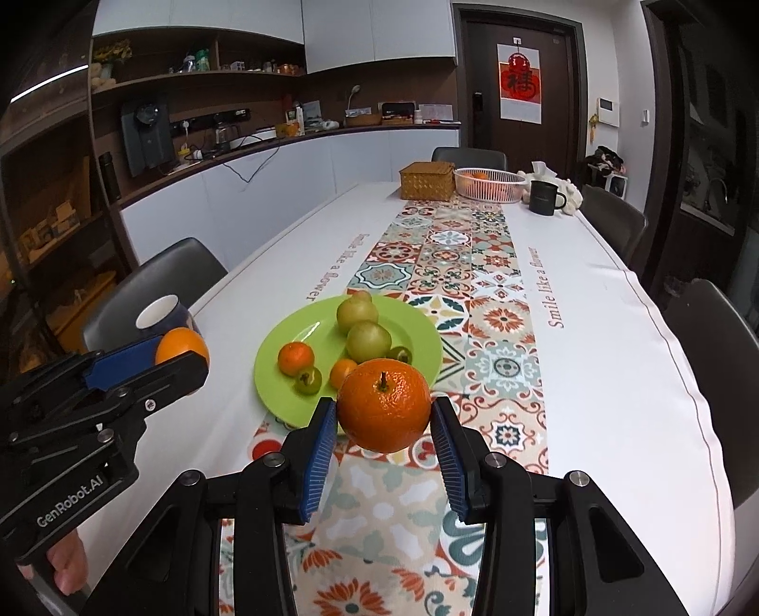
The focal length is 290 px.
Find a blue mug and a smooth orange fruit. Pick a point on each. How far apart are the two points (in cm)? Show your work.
Blue mug: pixel (159, 323), depth: about 30.1 cm
Smooth orange fruit: pixel (383, 398), depth: about 11.2 cm
Difference across the image: about 29.5 cm
Depth difference = 30.1 - 11.2 = 18.9 cm
Straight-line distance = sqrt(difference across the image^2 + depth difference^2) = sqrt(29.5^2 + 18.9^2) = 35.0 cm
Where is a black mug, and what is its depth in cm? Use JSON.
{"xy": [544, 193], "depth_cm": 70.9}
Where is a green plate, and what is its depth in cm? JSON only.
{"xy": [312, 326], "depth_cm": 38.5}
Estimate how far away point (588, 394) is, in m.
0.271
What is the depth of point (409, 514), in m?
0.204
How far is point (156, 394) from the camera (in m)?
0.088
